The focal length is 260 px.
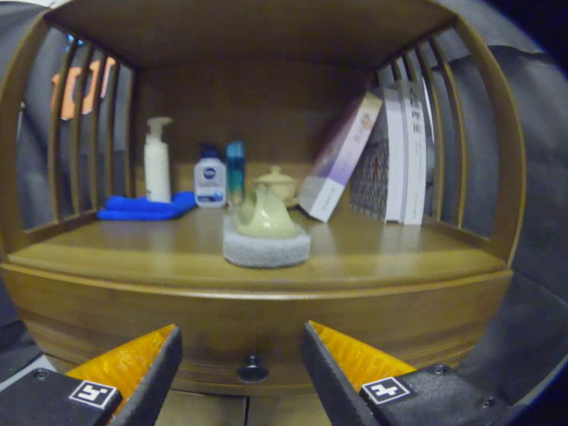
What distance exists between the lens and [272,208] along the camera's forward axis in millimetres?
212

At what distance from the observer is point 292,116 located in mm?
500

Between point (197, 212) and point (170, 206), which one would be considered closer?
point (170, 206)

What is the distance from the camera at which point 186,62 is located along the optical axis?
0.438 meters

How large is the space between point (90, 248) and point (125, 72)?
46.9cm

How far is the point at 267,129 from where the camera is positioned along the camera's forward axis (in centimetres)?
50.2

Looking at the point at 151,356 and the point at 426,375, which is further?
the point at 151,356

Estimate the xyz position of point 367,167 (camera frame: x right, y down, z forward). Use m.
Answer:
(0.152, -0.095, 0.445)

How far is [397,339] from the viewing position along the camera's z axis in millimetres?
179

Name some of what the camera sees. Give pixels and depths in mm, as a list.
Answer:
- pale green teapot [264, 215]: 205 mm
- white pump bottle [157, 160]: 417 mm
- countertop [136, 256]: 205 mm
- blue cloth [143, 207]: 356 mm

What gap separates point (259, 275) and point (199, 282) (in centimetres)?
4.5

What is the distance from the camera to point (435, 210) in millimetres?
349

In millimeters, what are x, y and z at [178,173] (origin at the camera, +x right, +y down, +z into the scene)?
(-216, -100, 503)

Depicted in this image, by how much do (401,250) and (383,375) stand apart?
0.196 metres

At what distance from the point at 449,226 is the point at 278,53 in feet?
1.530

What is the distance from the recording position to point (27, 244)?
18.5cm

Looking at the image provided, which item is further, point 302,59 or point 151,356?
point 302,59

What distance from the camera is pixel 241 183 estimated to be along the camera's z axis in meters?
0.484
